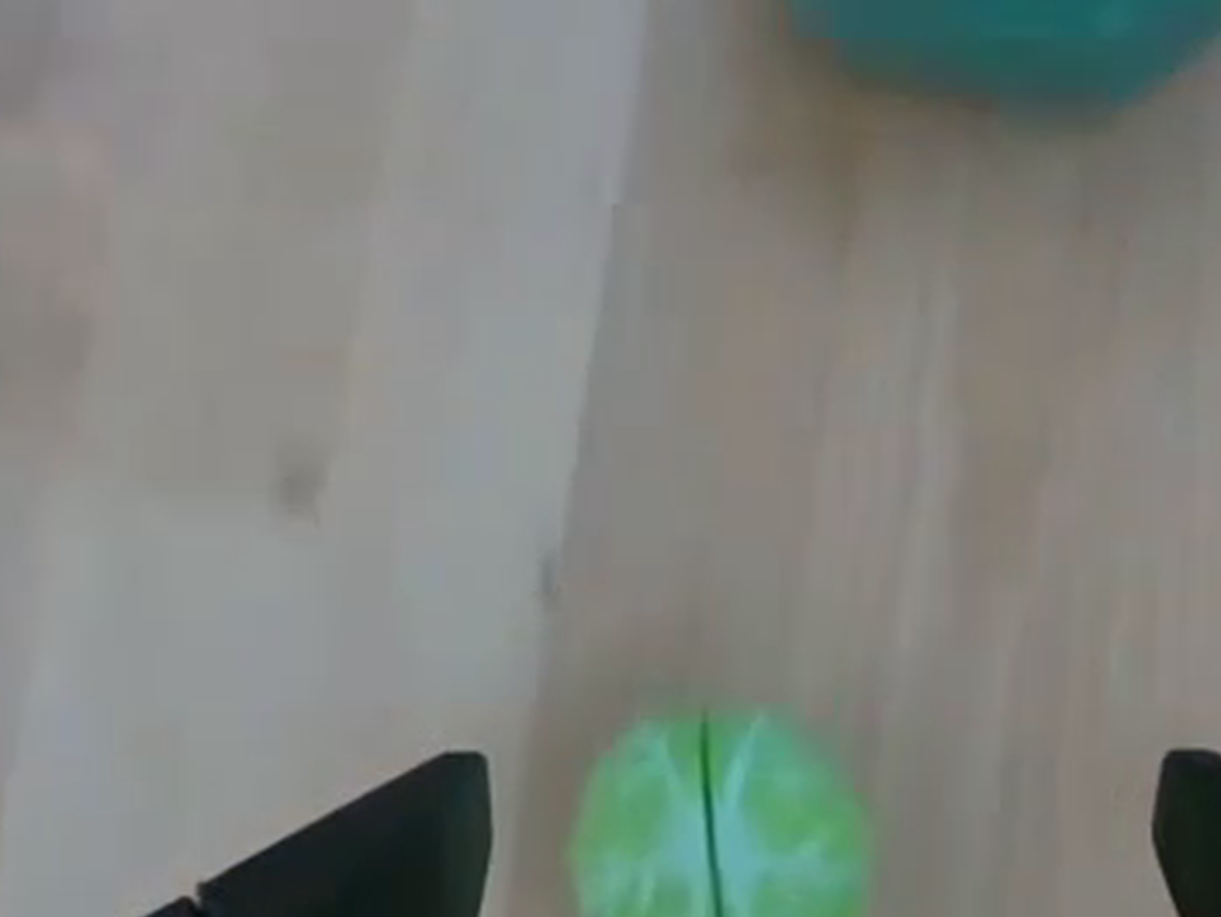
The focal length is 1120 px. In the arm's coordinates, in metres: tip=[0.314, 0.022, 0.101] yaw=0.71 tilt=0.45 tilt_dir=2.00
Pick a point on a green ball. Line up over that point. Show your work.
Green ball: pixel (717, 846)
Going straight down, the gripper lands at: (727, 765)
Error right in the image ≈ -0.002 m
Error up in the image ≈ -0.013 m
Image right, in the arm's axes = (cos(yaw), sin(yaw)) = (cos(0.71), sin(0.71)) = (0.758, 0.652)
Image up, in the arm's axes = (-sin(yaw), cos(yaw)) = (-0.652, 0.758)
Move = error right × image right + error up × image up = -0.002 × (0.758, 0.652) + (-0.013) × (-0.652, 0.758) = (0.007, -0.011) m
Target = tip + move = (0.314, 0.022) + (0.007, -0.011) = (0.321, 0.011) m
Length of the move = √(0.007² + (-0.011)²) = 0.013 m
Already lined up (within 0.02 m)? 0.013 < 0.02, so yes
